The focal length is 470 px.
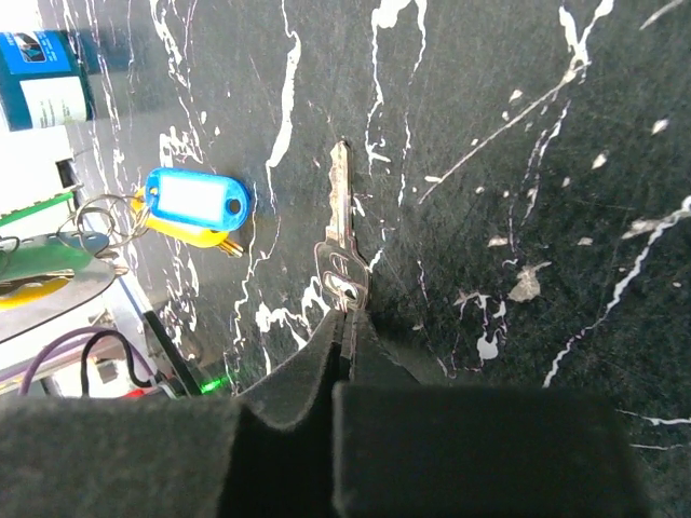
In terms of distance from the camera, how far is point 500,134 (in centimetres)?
9.0

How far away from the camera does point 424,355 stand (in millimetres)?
133

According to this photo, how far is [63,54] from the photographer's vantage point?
333 mm

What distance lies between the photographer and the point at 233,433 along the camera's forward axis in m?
0.039

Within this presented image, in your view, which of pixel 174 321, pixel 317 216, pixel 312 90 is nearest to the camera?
pixel 312 90

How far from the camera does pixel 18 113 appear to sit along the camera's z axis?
32.9 centimetres

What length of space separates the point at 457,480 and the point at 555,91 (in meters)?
0.072

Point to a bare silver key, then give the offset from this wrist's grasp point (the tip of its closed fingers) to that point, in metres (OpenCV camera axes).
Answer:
(340, 232), offset (-0.002, -0.027, -0.004)

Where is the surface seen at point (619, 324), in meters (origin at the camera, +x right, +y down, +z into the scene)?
(0.051, 0.012, 0.083)

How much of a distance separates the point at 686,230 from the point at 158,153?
255mm

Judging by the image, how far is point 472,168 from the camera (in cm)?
9.8

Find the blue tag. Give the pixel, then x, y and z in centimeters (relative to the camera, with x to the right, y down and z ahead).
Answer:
(195, 200), at (-6.0, -2.4, 19.2)

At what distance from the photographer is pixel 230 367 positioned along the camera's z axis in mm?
295

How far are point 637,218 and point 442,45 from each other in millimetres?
50

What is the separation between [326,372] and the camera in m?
0.094

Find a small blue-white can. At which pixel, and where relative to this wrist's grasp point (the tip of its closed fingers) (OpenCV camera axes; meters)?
(32, 81), offset (-0.210, -0.138, 0.175)

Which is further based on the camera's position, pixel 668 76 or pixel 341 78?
pixel 341 78

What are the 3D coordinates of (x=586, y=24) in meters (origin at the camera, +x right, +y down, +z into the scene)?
(0.038, -0.037, 0.072)

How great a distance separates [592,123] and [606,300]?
0.106 feet

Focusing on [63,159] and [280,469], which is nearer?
[280,469]
